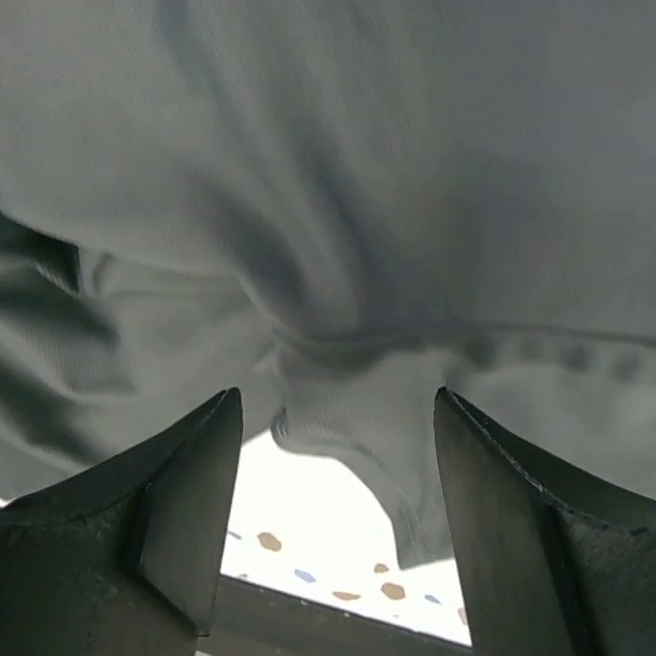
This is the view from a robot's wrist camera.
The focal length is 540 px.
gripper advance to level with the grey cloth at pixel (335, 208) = 0.050 metres.
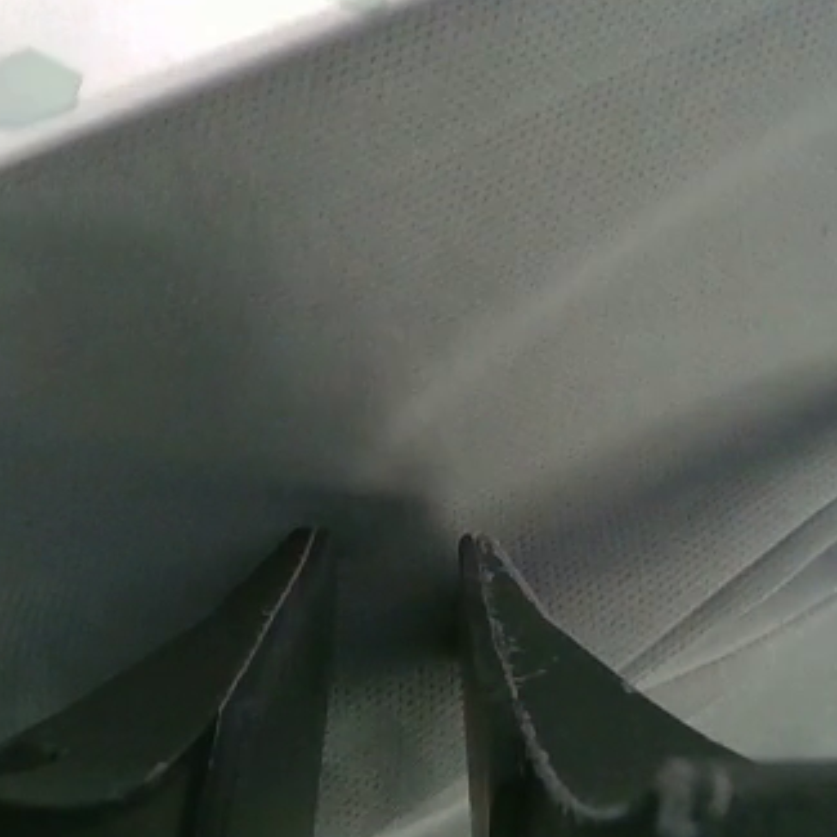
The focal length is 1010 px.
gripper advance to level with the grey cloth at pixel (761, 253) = 0.045 metres.
